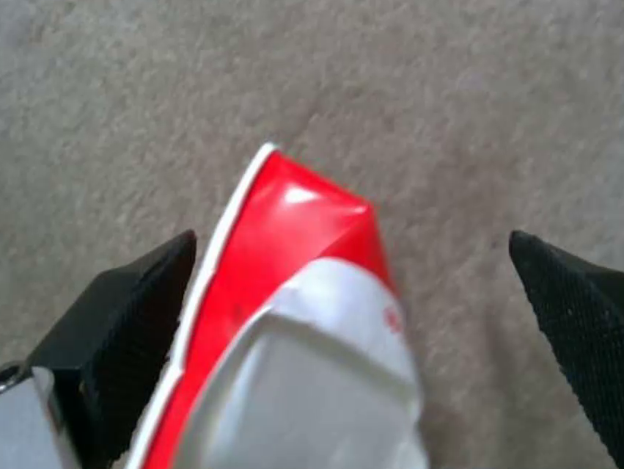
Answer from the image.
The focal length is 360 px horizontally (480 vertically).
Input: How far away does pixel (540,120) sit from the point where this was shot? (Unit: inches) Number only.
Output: 7.4
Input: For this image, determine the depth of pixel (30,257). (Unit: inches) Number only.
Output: 8.2
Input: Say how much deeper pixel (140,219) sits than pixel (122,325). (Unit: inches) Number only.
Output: 4.9
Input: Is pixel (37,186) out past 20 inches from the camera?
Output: no
